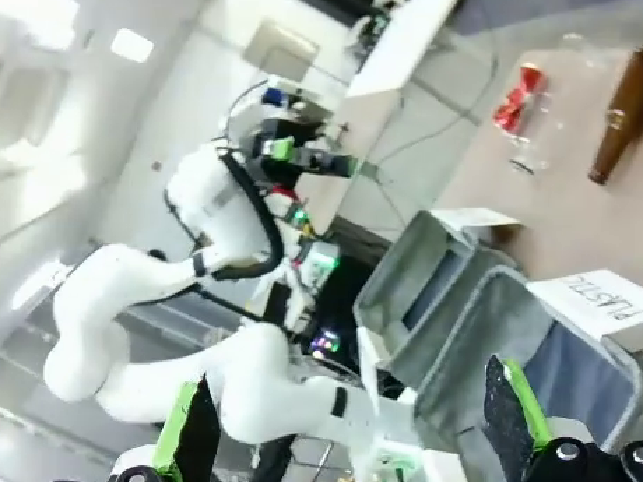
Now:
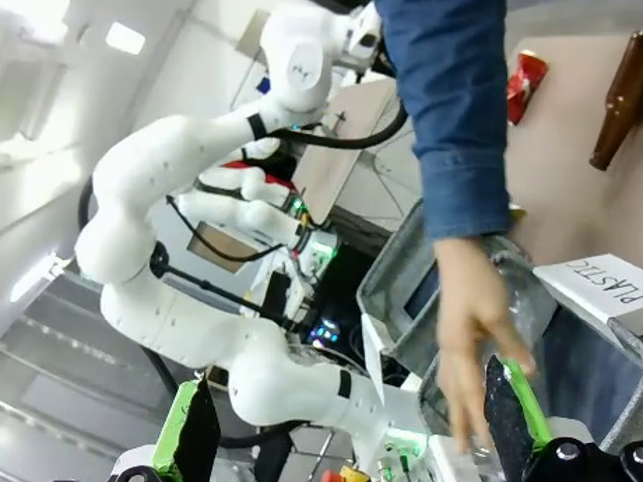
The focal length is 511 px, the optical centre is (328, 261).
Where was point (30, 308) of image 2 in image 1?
[31, 315]
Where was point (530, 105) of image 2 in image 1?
[531, 119]
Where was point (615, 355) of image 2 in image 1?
[608, 372]
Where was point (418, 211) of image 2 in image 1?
[417, 224]
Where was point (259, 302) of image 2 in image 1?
[259, 312]
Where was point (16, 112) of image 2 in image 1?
[20, 118]
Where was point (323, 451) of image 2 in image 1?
[322, 462]
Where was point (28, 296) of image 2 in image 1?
[30, 304]
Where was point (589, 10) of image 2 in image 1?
[593, 22]
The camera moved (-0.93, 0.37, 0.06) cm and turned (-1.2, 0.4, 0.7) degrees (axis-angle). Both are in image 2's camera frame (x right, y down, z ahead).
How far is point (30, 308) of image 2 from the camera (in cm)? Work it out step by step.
Same point in image 1: (31, 315)
Lens distortion: too large to triangulate
Depth by eye ~ 426.2 cm
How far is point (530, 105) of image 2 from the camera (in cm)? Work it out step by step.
Same point in image 1: (531, 119)
Lens distortion: too large to triangulate
Depth by eye ~ 81.4 cm
